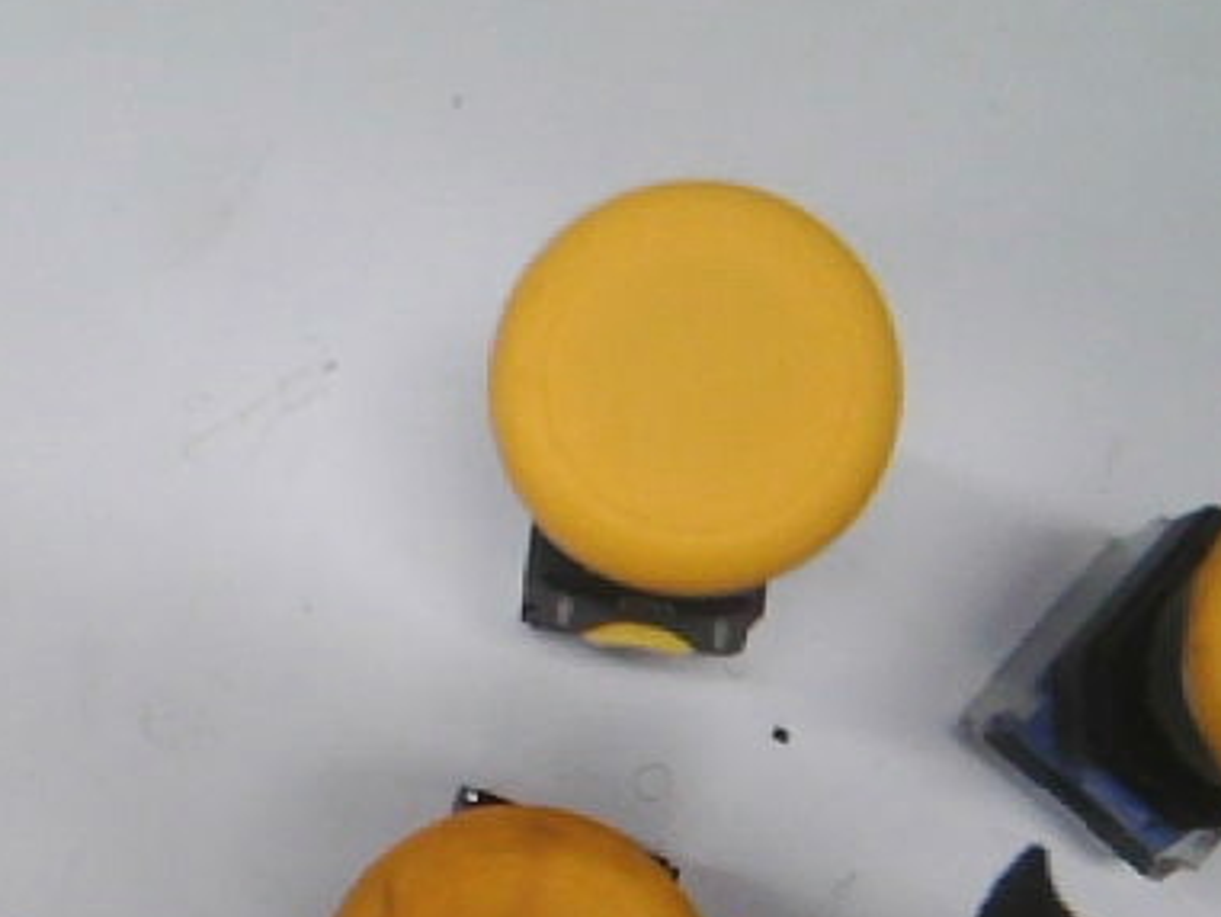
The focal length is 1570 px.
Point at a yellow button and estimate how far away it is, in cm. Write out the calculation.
Pixel: (693, 363)
Endpoints: (695, 184), (695, 594)
Apparent size = 594 - 184 = 410 px
Physical size: about 3.8 cm
Depth = focal length * physical size / apparent size = 1570 * 3.8 / 410 = 14.6 cm
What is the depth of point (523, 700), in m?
0.22
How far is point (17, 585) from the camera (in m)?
0.22
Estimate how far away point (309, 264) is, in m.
0.22
